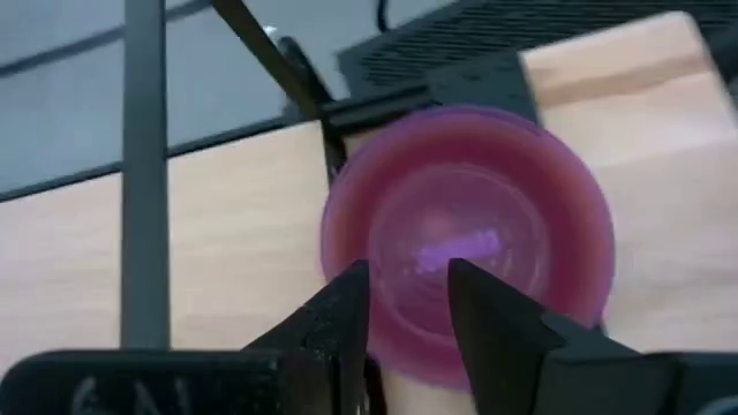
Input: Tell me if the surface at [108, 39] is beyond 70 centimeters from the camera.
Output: Yes
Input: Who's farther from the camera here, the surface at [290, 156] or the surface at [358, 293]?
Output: surface at [290, 156]
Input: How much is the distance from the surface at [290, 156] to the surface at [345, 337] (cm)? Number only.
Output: 16.0
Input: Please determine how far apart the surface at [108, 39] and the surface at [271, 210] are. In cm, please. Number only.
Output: 165.1
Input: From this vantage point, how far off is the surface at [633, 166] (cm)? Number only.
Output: 21.4
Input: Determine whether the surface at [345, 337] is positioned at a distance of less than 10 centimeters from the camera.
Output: Yes
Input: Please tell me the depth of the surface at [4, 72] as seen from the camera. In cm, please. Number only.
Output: 146.0
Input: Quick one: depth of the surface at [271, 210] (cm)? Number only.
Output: 20.6
